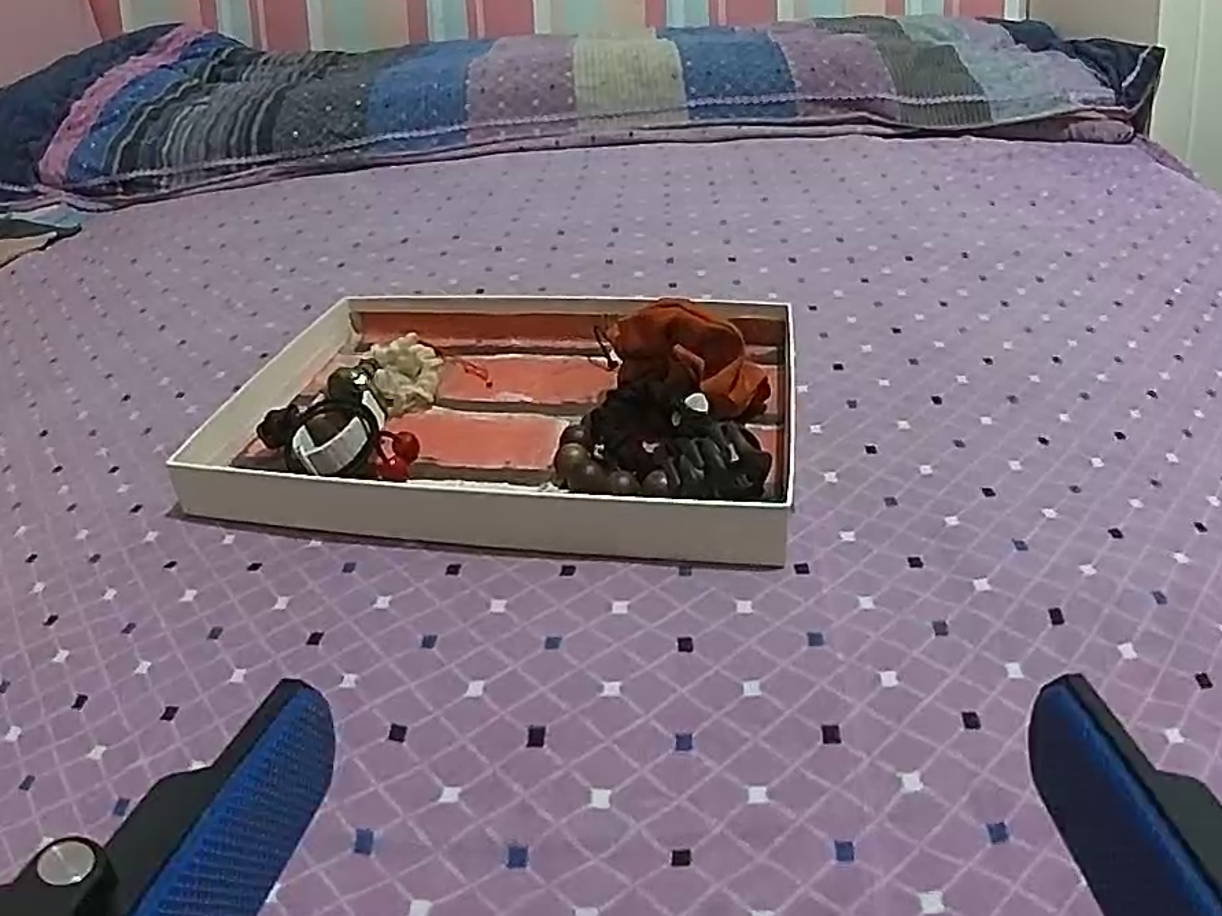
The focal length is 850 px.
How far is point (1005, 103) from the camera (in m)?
1.222
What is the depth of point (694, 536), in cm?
37.8
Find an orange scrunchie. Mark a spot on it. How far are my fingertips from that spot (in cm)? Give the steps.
Where the fingertips would meet: pixel (678, 683), depth ~ 12.9 cm
Orange scrunchie: pixel (669, 340), depth ~ 47.0 cm
Ahead = object depth - fingertip depth = 47.0 - 12.9 = 34.1 cm
Right of the fingertips ~ -0.2 cm
Down from the fingertips ~ -9.7 cm
Distance = sqrt(ahead**2 + right**2 + down**2) = sqrt(34.1**2 + (-0.2)**2 + (-9.7)**2) = 35.5 cm
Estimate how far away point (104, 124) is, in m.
1.213
